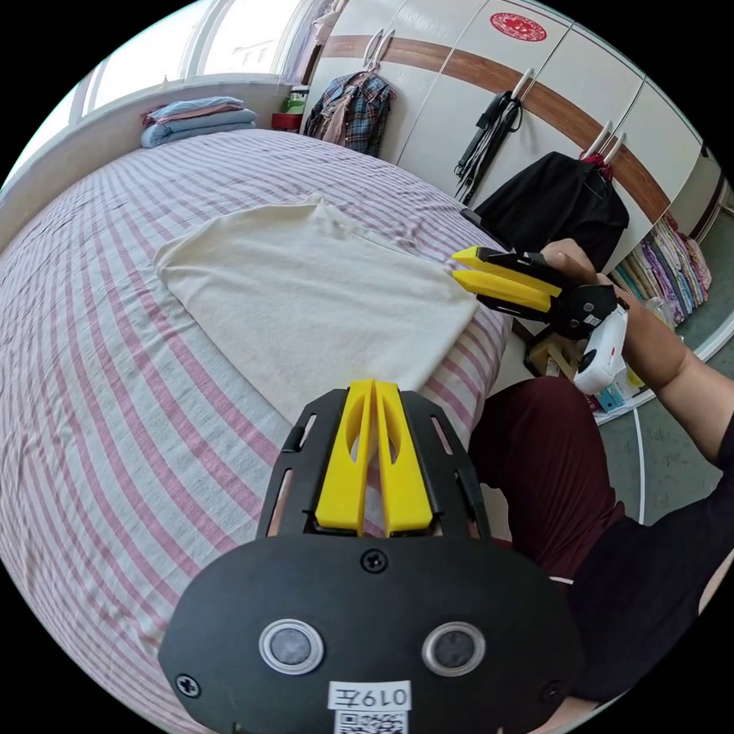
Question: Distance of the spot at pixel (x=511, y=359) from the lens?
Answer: Its depth is about 1757 millimeters.

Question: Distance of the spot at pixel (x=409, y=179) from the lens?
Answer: Its depth is about 813 millimeters.

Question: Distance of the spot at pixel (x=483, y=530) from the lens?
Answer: Its depth is about 54 millimeters.

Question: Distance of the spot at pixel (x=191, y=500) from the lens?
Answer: Its depth is about 156 millimeters.

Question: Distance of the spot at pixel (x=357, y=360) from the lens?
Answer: Its depth is about 271 millimeters.

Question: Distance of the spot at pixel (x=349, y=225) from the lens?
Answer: Its depth is about 400 millimeters.

